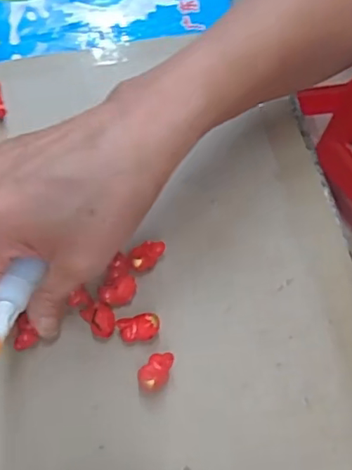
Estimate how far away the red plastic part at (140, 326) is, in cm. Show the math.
Endpoints: (118, 332), (160, 322)
Actual size: about 2.2 cm
Apparent size = sqrt((160 - 118)^2 + (332 - 322)^2) = 43 px
Focal length: about 530 px
Depth = focal length * actual size / apparent size = 530 * 2.2 / 43 = 27.1 cm
